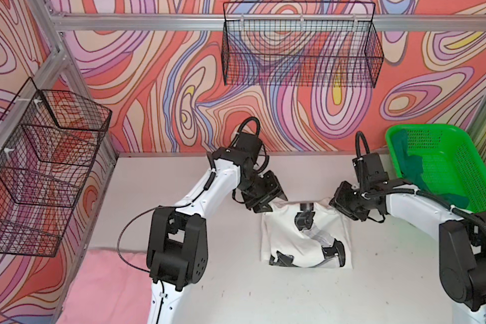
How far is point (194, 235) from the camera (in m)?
0.61
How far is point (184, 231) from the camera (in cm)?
61.6
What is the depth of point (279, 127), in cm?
121.6
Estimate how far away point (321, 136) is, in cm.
125.1
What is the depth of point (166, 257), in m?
0.63
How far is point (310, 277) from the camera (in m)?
0.95
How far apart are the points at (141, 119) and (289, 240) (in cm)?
62.0
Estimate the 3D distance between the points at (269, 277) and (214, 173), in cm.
35.6
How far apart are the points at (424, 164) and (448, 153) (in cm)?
9.4
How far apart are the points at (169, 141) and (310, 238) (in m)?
0.60
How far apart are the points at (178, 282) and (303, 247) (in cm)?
40.5
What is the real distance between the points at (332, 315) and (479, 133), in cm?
78.1
